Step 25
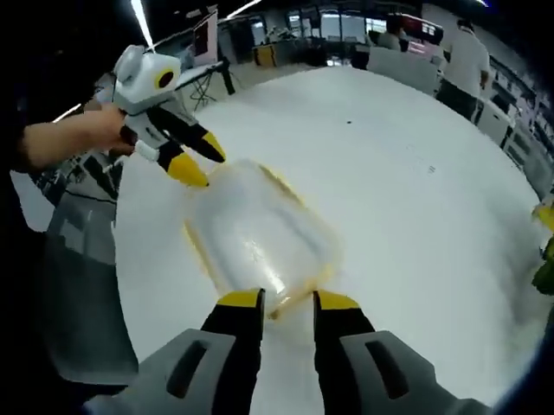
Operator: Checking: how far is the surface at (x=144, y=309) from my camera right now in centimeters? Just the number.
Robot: 19
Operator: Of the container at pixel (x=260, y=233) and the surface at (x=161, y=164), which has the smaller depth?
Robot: surface at (x=161, y=164)
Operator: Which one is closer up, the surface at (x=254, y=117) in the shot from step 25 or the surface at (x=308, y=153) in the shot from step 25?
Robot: surface at (x=308, y=153) in the shot from step 25
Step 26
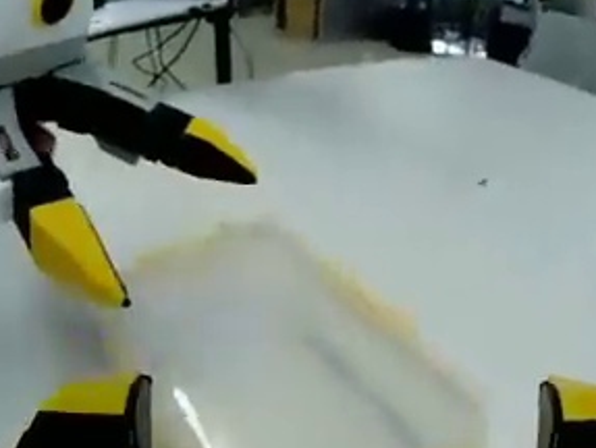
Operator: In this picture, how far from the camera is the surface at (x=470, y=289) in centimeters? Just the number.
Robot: 30
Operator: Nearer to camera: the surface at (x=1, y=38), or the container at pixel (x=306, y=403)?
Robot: surface at (x=1, y=38)
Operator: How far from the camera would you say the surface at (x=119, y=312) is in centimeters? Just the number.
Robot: 29
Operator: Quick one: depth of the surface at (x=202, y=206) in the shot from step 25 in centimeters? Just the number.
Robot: 28
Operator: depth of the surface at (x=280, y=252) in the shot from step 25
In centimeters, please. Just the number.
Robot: 22
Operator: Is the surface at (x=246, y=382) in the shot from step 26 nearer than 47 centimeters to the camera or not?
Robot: yes
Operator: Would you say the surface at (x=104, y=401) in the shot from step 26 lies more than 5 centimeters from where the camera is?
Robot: yes
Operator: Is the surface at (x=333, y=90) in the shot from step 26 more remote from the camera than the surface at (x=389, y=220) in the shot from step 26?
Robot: yes
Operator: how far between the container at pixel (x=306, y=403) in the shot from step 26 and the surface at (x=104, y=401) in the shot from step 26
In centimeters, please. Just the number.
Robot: 16
